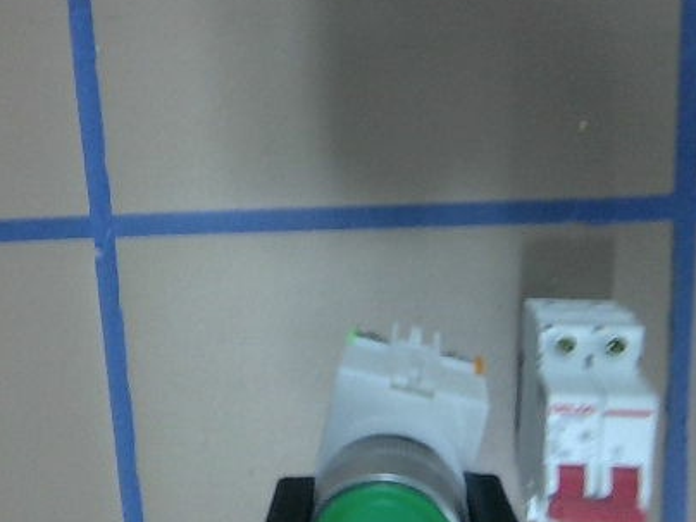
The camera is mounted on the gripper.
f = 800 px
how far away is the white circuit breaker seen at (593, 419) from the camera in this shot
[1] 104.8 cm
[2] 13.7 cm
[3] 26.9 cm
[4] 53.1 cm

3

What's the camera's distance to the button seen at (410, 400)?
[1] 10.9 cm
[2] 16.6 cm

2

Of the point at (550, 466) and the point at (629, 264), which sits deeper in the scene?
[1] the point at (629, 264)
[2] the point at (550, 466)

1

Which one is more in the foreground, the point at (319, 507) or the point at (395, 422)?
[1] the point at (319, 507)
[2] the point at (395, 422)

1

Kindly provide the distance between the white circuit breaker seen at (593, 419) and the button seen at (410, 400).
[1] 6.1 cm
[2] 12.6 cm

2

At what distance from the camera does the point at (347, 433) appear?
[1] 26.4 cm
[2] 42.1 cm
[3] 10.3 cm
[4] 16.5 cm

4

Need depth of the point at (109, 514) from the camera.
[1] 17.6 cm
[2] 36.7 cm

2

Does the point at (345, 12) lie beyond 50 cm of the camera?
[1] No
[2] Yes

1

